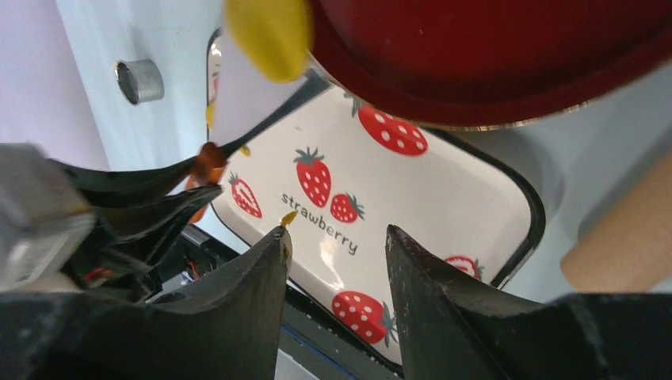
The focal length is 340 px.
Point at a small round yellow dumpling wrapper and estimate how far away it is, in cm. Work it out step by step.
Position in the image: (268, 32)
Edge pixels: (234, 41), (311, 41)
Span in pixels = 311 − 234 = 77 px
Actual span ≈ 3.6 cm
Distance = focal length × actual span / span in pixels = 340 × 3.6 / 77 = 15.9 cm
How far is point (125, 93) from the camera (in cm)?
47.7
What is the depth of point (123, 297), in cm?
21.0
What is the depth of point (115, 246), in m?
0.178
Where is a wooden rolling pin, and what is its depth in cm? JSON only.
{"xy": [626, 229], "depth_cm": 17.6}
